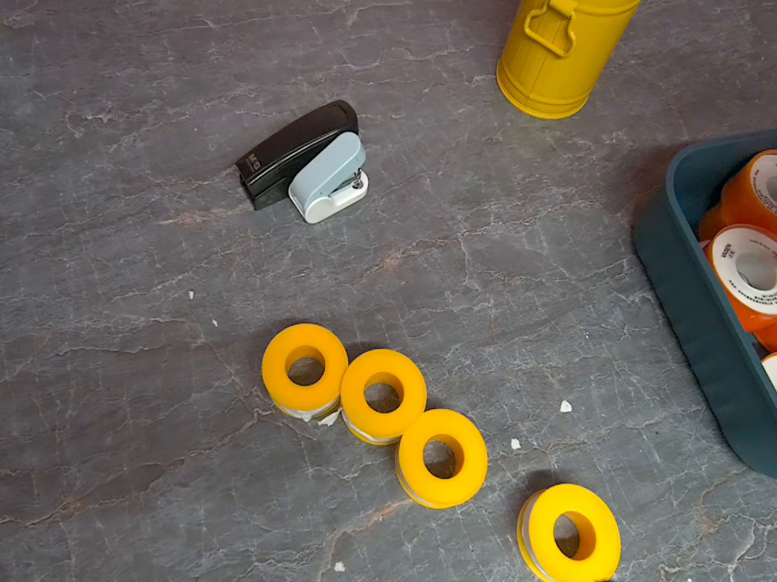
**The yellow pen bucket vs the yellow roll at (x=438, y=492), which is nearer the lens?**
The yellow roll.

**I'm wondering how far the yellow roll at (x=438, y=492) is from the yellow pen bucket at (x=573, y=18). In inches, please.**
Around 13 inches.

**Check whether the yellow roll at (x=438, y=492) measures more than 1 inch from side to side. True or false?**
True.

